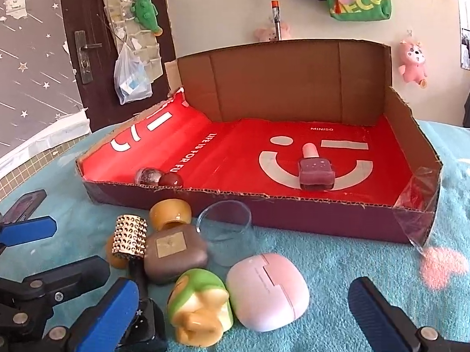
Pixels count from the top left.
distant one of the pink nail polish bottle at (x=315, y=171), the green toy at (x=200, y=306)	pink nail polish bottle
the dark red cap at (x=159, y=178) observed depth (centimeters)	26.3
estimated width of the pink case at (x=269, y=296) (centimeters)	4.4
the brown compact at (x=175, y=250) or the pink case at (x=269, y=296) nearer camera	pink case
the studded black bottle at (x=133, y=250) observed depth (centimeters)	17.2
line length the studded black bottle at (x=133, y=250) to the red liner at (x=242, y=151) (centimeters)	20.4
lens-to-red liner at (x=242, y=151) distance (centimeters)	32.9
